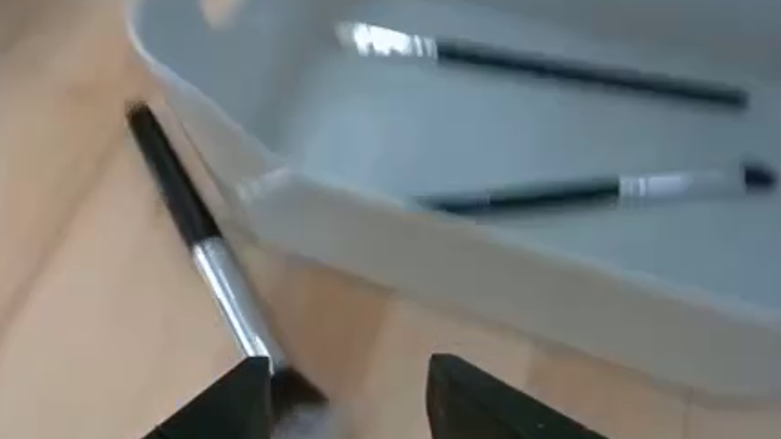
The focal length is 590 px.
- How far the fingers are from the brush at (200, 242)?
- 9.9 cm
